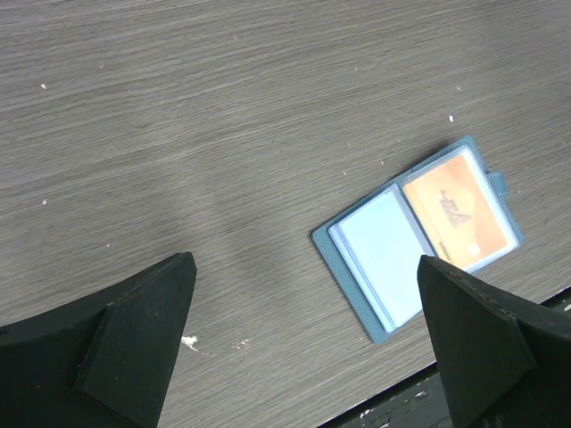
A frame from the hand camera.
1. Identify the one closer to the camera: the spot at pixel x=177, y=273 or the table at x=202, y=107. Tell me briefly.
Looks like the spot at pixel x=177, y=273.
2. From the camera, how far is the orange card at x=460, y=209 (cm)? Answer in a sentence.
The orange card at x=460, y=209 sits about 29.9 centimetres away.
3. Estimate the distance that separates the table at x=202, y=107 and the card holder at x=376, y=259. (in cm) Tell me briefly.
~16.8 centimetres
